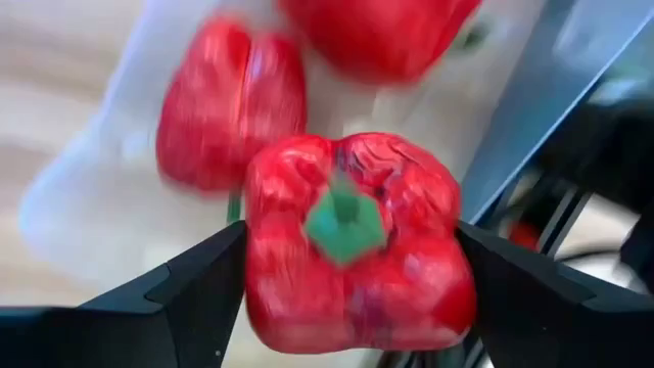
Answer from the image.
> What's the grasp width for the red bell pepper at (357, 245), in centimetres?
~5.5 cm
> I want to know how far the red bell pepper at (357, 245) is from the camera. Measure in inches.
~3.4 in
